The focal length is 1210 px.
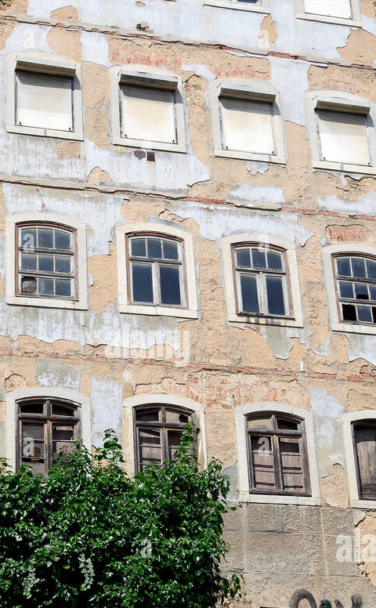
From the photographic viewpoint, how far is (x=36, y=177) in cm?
2188

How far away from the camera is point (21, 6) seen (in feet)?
76.9

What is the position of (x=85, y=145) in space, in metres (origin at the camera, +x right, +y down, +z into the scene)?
(-1.89, -2.92, 22.50)

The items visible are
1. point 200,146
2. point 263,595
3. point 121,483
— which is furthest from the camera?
point 200,146

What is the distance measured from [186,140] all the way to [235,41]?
2685 mm

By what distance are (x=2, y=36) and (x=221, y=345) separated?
7.23 m

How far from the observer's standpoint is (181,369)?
68.9 ft

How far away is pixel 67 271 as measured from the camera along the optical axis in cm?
2124

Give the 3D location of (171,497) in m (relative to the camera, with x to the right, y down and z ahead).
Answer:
(-0.20, 2.40, 14.89)

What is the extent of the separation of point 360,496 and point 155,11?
10339mm

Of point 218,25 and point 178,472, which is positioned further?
point 218,25

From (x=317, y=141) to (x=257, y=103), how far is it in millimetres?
1392

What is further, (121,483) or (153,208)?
(153,208)

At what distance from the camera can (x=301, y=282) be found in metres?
22.4

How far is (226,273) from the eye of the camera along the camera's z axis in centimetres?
2209

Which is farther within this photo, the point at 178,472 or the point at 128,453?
the point at 128,453

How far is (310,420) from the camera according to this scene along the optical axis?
69.7 ft

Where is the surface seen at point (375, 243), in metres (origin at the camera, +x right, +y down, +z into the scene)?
(3.58, -1.15, 23.38)

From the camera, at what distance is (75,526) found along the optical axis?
47.0 feet

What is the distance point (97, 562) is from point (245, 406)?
7.22m

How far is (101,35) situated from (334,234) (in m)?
5.89

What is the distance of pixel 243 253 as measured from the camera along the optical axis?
2248cm

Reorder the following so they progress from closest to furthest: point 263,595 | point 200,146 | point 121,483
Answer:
point 121,483 < point 263,595 < point 200,146
